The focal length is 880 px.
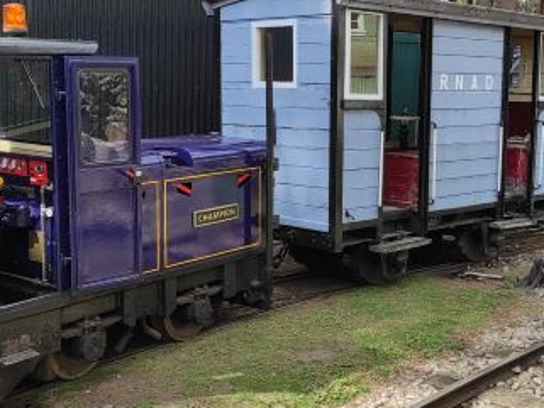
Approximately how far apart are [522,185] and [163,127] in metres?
5.16

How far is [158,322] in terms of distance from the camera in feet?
24.0

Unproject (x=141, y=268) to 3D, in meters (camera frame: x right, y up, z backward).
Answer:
(-0.96, -0.48, -6.67)

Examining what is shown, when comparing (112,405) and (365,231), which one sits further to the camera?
(365,231)

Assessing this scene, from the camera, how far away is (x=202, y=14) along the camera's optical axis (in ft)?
42.8

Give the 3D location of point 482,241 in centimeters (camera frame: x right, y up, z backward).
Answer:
(256, -45, -1063)

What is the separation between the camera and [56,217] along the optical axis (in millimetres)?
6040

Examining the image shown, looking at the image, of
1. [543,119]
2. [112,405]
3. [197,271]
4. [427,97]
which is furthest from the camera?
[543,119]

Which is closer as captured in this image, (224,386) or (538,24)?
(224,386)

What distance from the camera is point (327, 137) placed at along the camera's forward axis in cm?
843

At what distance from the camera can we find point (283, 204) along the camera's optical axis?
9101mm

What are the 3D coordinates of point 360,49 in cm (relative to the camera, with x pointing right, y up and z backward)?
(85, 149, -848)

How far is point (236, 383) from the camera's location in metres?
6.49

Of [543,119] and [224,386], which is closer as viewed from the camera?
[224,386]

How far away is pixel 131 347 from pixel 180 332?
0.42 meters

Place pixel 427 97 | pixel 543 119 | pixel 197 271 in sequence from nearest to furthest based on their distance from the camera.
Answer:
pixel 197 271, pixel 427 97, pixel 543 119

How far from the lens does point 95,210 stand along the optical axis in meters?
6.20

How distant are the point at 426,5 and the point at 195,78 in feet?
16.8

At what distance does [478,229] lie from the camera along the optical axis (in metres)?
10.6

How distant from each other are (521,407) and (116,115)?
3.46 m

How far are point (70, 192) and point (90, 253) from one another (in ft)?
1.60

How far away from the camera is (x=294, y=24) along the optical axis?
335 inches

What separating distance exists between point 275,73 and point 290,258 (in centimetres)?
296
